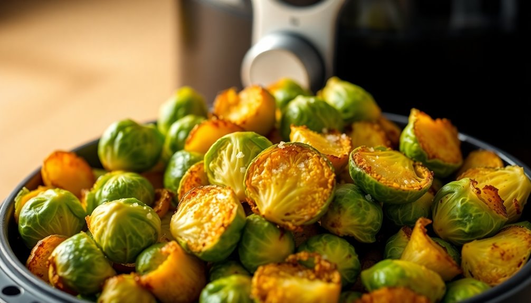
Question: i need the depth for the halved brussels sprout seen at (290,184)
(Unit: inches) Roughly is fine.
Answer: Approx. 14 inches

Question: Quick check: the halved brussels sprout seen at (290,184) wider than 2 inches? Answer yes or no.
Answer: No

